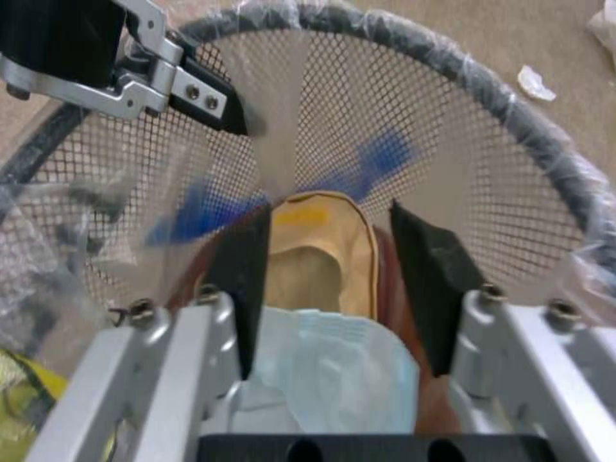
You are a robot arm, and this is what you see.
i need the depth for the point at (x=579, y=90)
Approximately 88.1cm.
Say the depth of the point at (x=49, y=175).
Approximately 14.0cm.
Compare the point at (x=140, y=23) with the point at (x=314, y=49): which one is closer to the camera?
The point at (x=140, y=23).
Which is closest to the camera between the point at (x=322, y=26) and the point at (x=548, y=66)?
The point at (x=322, y=26).
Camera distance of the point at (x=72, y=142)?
Approximately 14.5cm.
